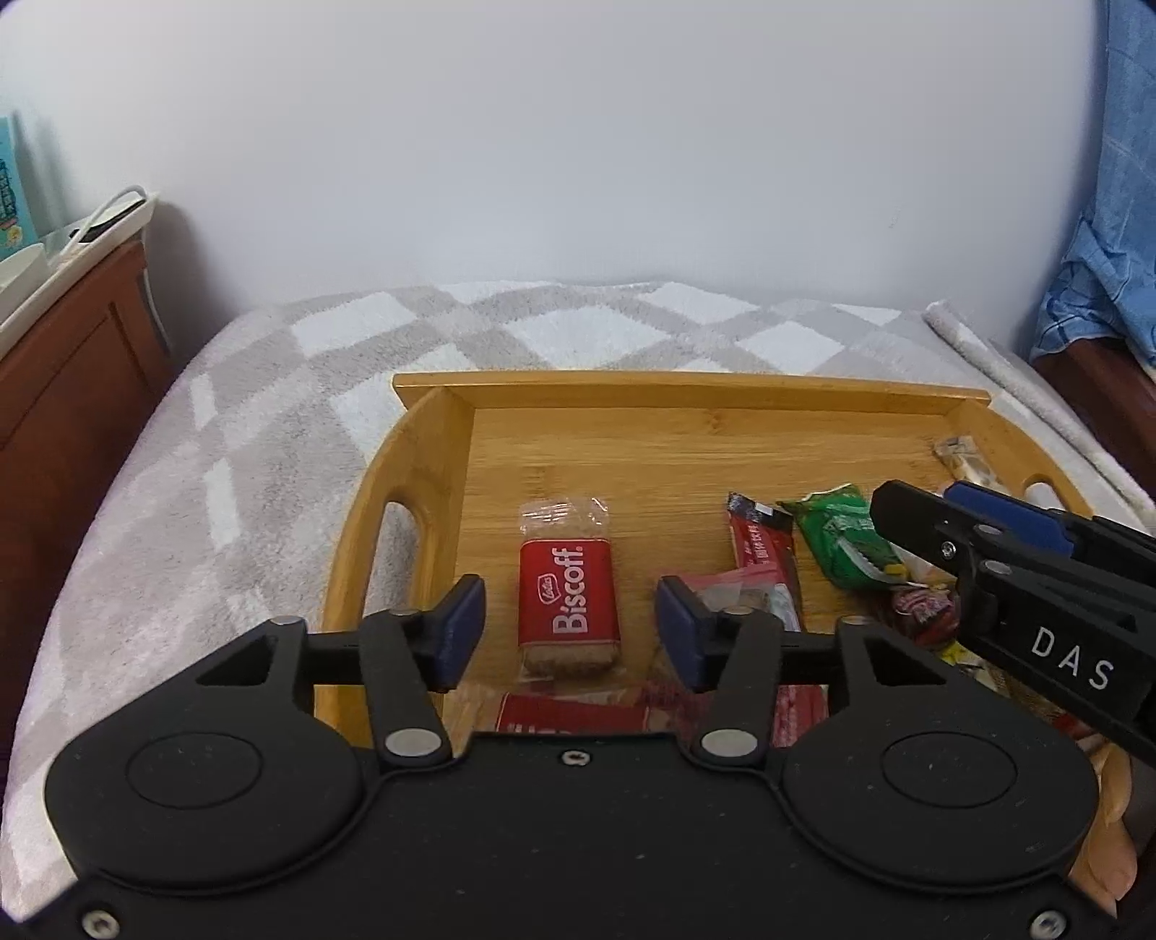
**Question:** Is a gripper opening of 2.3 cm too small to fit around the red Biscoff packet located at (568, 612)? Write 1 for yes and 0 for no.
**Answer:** 1

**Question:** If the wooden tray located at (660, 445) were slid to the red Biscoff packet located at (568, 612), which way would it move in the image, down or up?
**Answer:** down

